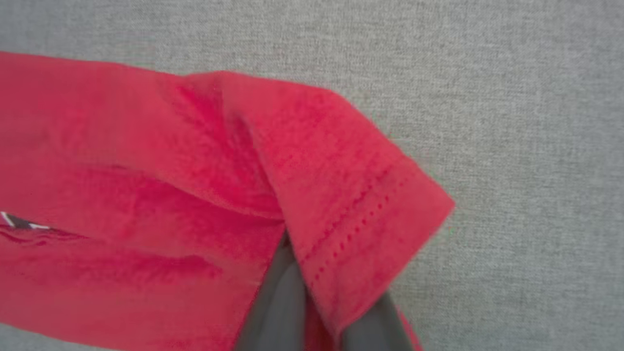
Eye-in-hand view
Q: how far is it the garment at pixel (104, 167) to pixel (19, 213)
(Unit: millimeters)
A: 59 mm
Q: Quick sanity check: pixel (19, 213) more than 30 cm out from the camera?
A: No
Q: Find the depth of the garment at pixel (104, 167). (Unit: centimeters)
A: 14.7 cm
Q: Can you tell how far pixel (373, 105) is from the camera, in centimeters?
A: 13.5 cm
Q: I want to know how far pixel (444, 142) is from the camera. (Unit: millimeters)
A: 132 mm
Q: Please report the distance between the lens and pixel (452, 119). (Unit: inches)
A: 5.2 in
